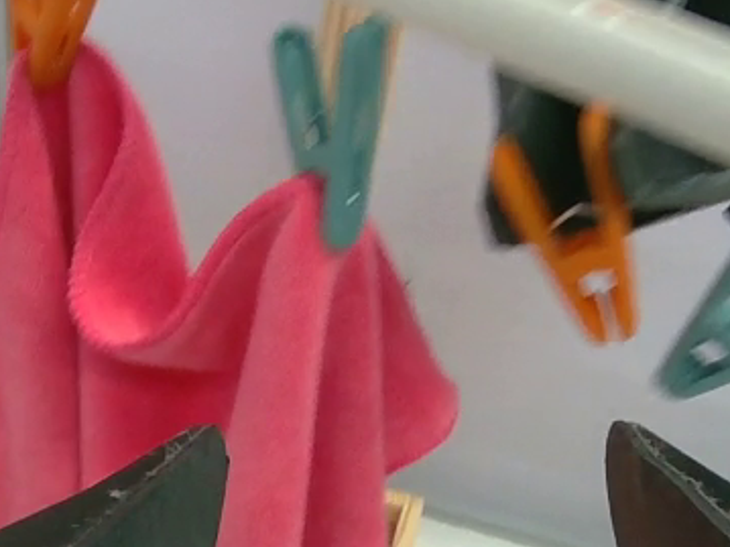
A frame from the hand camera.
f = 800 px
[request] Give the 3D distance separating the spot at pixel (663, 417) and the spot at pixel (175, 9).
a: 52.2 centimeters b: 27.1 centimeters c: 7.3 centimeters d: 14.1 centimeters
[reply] a
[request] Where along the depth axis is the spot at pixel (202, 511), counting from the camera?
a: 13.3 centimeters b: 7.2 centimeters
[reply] a
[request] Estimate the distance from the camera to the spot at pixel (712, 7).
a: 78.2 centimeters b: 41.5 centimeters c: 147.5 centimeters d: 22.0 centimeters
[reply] d
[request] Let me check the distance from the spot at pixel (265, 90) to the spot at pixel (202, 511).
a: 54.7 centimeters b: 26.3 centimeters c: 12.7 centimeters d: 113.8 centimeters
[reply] a
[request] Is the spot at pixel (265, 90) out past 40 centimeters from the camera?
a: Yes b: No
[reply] a
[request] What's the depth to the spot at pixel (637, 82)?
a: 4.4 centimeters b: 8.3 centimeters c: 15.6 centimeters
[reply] c
